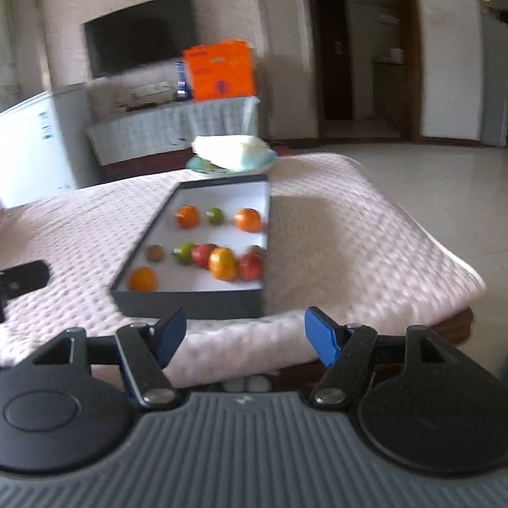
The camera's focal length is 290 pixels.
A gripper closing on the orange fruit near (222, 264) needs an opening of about 33 mm.
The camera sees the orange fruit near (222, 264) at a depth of 330 mm.
